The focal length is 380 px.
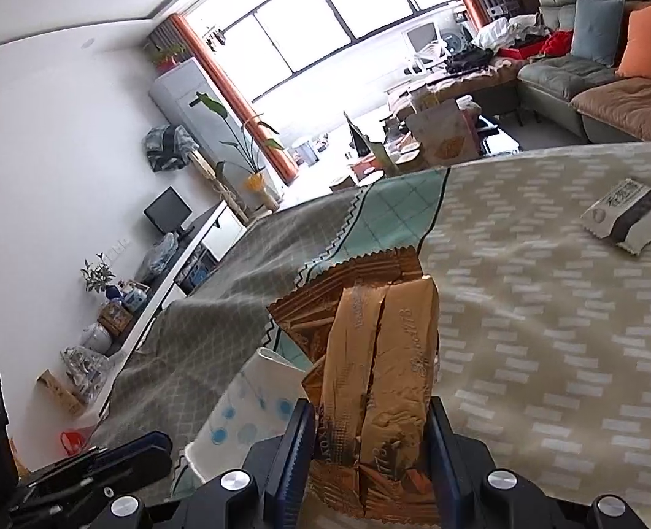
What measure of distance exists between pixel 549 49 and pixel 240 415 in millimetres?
2447

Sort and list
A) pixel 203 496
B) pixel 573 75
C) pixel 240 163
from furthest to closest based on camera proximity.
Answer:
pixel 240 163, pixel 573 75, pixel 203 496

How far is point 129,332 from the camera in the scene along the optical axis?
180.6 cm

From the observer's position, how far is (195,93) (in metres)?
3.125

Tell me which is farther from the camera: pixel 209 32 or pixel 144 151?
pixel 209 32

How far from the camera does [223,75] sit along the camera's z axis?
134.17 inches

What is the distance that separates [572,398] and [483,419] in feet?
0.129

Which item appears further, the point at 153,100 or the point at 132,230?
the point at 153,100

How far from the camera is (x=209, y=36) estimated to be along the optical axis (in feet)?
12.919

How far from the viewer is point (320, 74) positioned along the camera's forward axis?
4501 mm

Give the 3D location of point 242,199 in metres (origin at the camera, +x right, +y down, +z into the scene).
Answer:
(-0.771, -0.609, 3.427)

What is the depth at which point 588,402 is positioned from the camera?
11.5 centimetres

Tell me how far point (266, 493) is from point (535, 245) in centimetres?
19.4

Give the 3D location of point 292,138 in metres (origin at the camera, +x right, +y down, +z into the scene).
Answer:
(-0.414, -1.532, 4.401)

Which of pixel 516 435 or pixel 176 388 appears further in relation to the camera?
pixel 176 388

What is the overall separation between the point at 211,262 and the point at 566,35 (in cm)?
273.9

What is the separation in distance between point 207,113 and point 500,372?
139.82 inches

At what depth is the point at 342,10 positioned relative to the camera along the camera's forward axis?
4.086 metres

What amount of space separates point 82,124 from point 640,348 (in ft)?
10.666

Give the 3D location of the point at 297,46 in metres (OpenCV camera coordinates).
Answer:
(-0.441, -2.912, 4.415)

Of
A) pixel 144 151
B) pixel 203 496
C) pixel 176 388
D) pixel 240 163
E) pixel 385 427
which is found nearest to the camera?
pixel 203 496

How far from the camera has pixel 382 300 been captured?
128 millimetres

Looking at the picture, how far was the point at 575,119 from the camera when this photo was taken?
1296 mm
